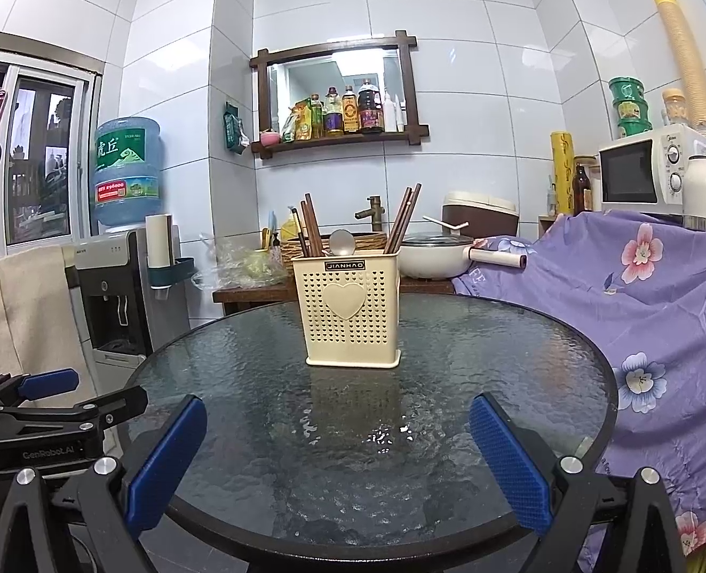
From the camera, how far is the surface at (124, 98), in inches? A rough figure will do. I'd say 40 in.
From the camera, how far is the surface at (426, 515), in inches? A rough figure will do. I'd say 8 in.
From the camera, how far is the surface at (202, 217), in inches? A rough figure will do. I'd say 42 in.
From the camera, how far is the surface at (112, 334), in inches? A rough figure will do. I'd say 37 in.
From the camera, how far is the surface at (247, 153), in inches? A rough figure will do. I'd say 53 in.
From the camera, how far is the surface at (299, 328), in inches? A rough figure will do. I'd say 26 in.
